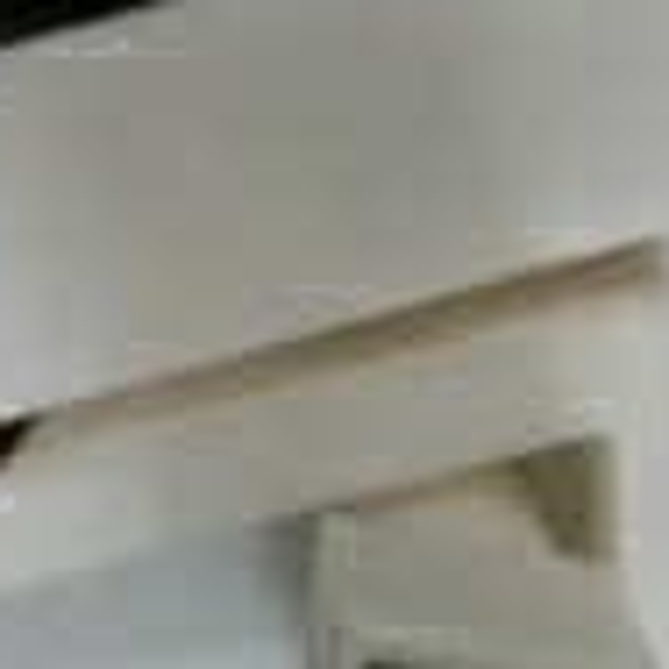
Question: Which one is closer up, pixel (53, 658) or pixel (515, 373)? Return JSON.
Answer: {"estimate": "pixel (515, 373)"}

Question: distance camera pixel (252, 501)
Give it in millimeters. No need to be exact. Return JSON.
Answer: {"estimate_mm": 118}

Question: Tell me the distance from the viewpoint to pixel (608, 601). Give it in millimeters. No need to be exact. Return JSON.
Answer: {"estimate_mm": 113}

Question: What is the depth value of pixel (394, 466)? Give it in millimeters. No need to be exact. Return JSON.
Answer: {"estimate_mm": 116}

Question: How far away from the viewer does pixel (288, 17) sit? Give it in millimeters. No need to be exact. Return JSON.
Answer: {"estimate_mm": 113}

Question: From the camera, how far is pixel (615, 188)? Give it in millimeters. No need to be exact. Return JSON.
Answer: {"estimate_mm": 113}

